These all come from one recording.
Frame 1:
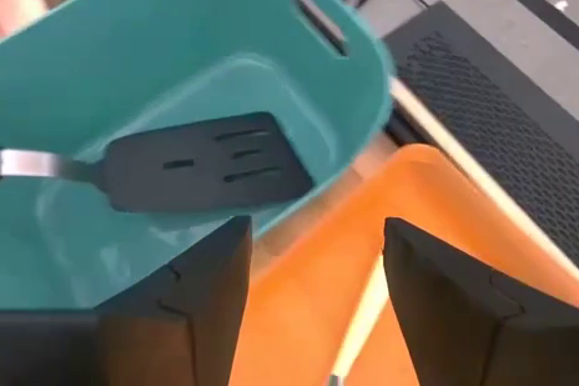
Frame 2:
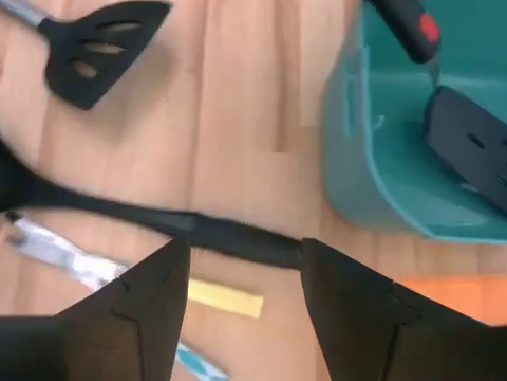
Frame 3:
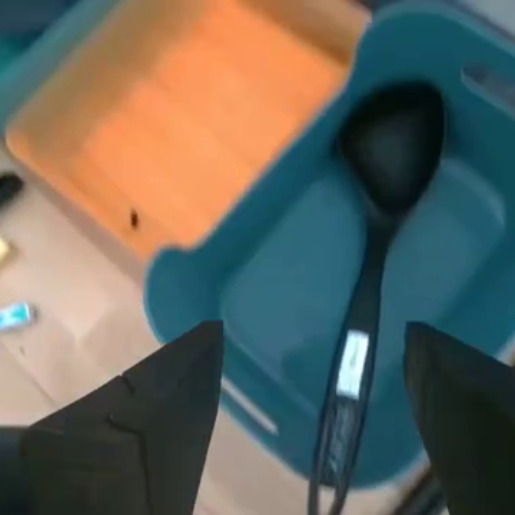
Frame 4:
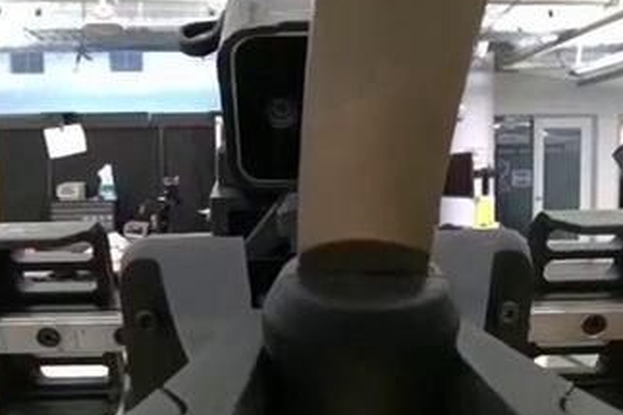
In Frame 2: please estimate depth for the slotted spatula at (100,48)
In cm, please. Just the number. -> 29.7
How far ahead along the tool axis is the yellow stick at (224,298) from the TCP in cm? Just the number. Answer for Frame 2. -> 13.2
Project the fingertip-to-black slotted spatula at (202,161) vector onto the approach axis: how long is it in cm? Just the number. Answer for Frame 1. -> 19.4
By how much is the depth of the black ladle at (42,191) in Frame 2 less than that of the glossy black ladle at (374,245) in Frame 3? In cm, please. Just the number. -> 7.0
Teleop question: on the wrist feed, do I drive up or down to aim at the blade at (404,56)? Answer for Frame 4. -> up
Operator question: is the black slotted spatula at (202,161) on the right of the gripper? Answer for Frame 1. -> No
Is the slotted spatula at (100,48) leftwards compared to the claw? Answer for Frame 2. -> Yes
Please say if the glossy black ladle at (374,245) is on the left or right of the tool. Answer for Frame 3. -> right
